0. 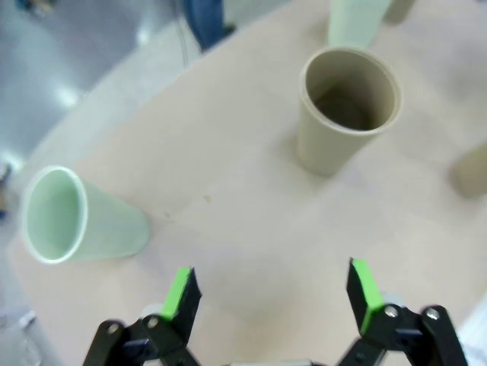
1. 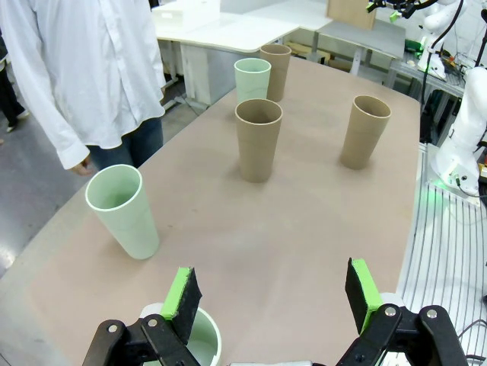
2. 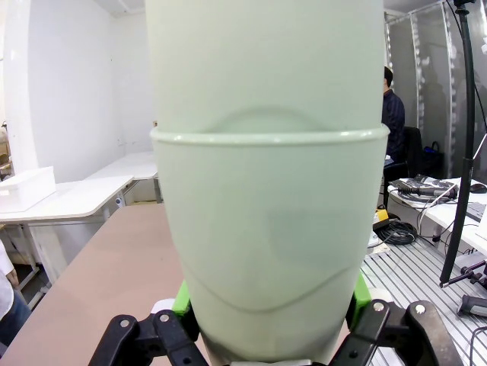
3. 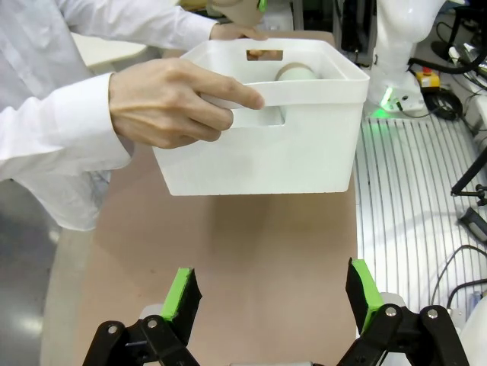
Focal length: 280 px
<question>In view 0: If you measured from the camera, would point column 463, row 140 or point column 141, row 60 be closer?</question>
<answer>I'd say point column 463, row 140.</answer>
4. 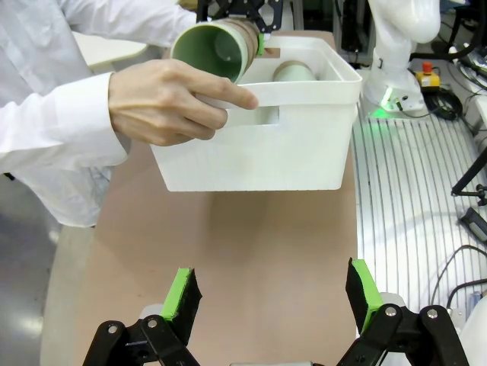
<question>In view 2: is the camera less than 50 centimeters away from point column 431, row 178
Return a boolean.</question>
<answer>false</answer>
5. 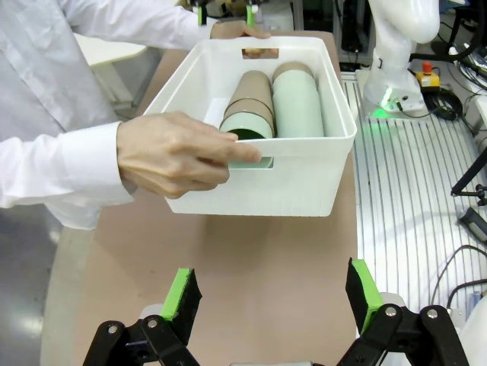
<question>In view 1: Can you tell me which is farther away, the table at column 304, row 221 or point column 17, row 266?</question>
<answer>The farther one is point column 17, row 266.</answer>
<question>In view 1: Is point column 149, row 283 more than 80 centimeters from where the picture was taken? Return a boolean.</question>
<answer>false</answer>
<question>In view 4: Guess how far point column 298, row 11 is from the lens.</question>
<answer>Depth: 159.7 centimeters.</answer>
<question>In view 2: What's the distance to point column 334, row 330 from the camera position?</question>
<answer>Point column 334, row 330 sits about 9.3 centimeters away.</answer>
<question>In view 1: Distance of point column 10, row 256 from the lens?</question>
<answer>133.6 centimeters.</answer>
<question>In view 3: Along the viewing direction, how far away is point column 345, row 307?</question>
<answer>It's roughly 44.7 centimeters from the lens.</answer>
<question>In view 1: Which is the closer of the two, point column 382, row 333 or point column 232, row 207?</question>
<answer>The nearer one is point column 382, row 333.</answer>
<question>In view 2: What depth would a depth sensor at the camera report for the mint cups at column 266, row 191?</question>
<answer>6.3 centimeters or so.</answer>
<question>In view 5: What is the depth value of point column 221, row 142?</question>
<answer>Point column 221, row 142 sits about 24.7 centimeters away.</answer>
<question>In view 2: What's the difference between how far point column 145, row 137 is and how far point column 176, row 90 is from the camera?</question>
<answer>Something like 322.0 centimeters.</answer>
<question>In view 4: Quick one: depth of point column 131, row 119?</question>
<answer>It's roughly 23.4 centimeters from the lens.</answer>
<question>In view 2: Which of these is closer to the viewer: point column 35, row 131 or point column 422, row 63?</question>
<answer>Point column 35, row 131, it seems.</answer>
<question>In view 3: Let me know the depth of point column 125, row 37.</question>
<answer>It's about 48.7 centimeters away.</answer>
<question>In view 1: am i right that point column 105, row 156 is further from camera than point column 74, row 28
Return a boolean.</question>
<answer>true</answer>
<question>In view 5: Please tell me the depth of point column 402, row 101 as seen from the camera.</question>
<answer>It's 77.1 centimeters away.</answer>
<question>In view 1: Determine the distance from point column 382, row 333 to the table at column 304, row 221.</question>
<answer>approx 45.4 centimeters</answer>
